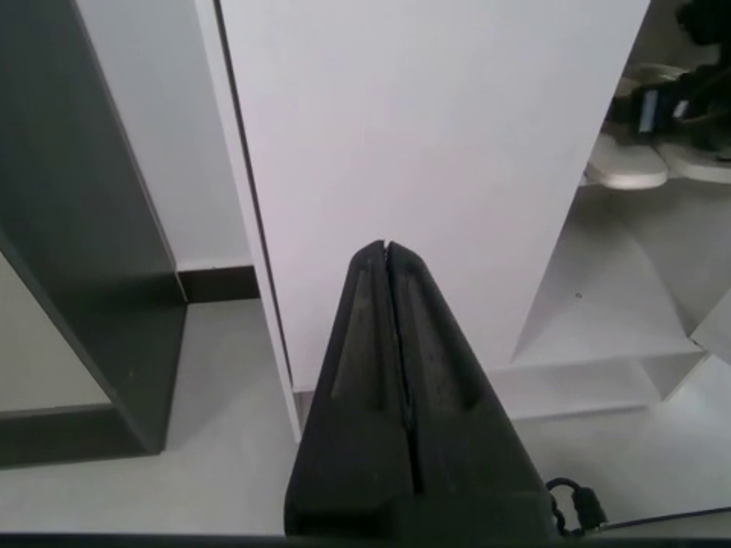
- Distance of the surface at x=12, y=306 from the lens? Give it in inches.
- 16.4 inches
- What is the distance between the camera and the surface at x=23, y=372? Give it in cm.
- 48.5 centimetres
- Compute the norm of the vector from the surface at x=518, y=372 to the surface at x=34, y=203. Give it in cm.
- 61.7 centimetres
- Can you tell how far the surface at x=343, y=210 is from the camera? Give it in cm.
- 38.4 centimetres
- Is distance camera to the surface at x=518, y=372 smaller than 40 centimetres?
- No
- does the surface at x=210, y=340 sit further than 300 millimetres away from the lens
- Yes
